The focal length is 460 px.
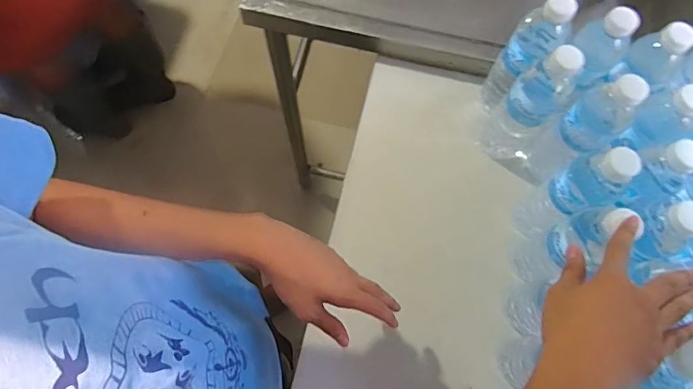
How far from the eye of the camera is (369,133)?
26.73 inches

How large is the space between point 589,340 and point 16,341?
0.34 metres

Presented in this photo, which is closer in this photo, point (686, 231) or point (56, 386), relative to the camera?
point (56, 386)

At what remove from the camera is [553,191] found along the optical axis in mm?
519

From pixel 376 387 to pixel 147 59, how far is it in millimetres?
1322

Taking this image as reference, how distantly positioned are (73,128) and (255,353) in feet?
4.82

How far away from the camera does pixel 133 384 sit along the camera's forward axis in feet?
0.91

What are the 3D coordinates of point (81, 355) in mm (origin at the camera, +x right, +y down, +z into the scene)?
(-136, 83, 242)

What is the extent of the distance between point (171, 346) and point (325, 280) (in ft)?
0.50

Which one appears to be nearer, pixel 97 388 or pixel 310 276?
pixel 97 388

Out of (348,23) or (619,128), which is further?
(348,23)

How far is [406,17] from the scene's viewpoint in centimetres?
71.1

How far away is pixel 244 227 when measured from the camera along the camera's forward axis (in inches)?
16.51

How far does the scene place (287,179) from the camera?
166.7cm

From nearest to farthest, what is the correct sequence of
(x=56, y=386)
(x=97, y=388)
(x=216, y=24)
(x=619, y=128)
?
1. (x=56, y=386)
2. (x=97, y=388)
3. (x=619, y=128)
4. (x=216, y=24)

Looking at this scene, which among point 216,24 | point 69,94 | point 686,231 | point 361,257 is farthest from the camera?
point 216,24

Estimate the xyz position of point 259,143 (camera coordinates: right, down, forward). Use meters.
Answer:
(-0.315, -0.188, 1.685)

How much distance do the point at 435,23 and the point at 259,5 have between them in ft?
0.89

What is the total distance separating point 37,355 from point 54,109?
1.59m

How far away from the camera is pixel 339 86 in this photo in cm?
157.2

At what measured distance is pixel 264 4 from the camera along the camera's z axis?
69.6 cm

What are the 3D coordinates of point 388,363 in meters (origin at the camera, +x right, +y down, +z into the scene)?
(0.053, 0.210, 0.579)

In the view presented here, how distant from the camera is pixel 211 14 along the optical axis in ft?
5.81
